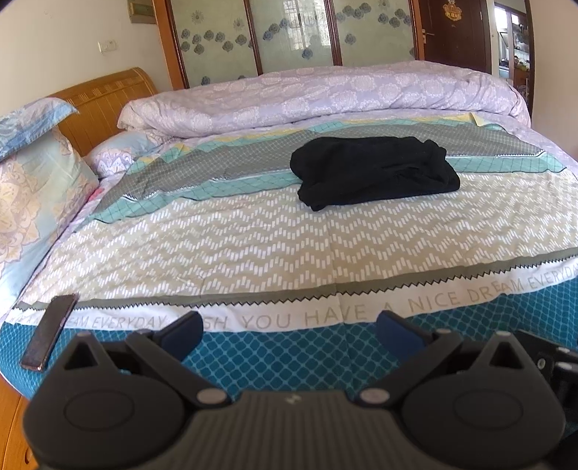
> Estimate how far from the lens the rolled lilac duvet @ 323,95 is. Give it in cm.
94.0 cm
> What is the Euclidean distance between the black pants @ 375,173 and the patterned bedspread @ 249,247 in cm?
22.2 cm
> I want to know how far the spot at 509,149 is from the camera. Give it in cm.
53.7 cm
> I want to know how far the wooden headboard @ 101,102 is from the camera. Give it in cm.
107.7 cm
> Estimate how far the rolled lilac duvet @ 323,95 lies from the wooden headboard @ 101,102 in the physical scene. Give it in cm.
113.3 cm
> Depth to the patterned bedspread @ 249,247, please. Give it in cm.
38.7 cm
